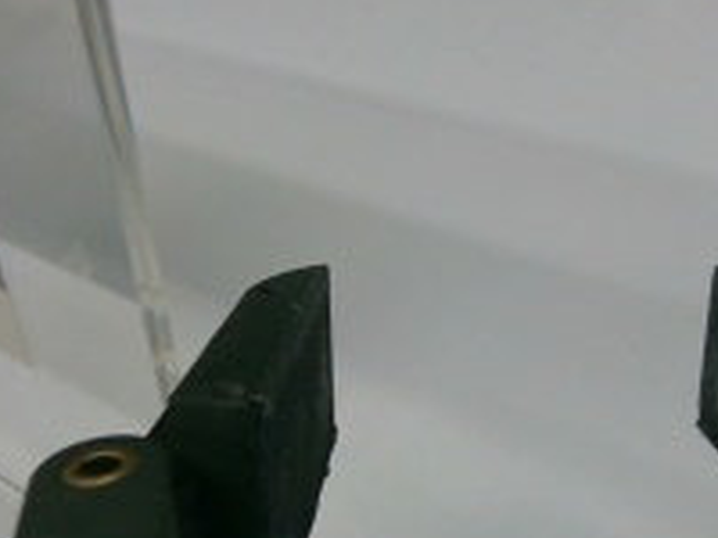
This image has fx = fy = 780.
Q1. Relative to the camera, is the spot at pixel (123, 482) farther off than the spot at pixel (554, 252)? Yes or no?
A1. no

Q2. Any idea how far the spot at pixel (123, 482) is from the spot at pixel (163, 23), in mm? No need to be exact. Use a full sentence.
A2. The spot at pixel (123, 482) and the spot at pixel (163, 23) sit about 458 millimetres from each other.

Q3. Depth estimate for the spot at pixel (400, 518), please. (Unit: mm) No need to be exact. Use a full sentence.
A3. Measured from the camera, the spot at pixel (400, 518) is 216 millimetres away.

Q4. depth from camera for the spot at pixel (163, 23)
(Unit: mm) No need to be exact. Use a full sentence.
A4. Along the camera's viewing axis, the spot at pixel (163, 23) is 486 millimetres out.

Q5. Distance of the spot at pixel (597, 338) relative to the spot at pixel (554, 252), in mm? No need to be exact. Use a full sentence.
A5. The Euclidean distance from the spot at pixel (554, 252) to the spot at pixel (597, 338) measures 44 millimetres.

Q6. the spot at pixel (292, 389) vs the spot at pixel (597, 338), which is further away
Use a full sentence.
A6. Between the spot at pixel (292, 389) and the spot at pixel (597, 338), the one lying at greater depth is the spot at pixel (597, 338).

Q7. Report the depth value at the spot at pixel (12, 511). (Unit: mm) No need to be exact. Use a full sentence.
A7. From the lens, the spot at pixel (12, 511) is about 241 millimetres away.

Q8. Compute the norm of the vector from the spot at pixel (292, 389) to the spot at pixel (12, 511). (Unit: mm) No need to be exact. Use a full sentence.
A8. The actual distance between the spot at pixel (292, 389) and the spot at pixel (12, 511) is close to 195 millimetres.

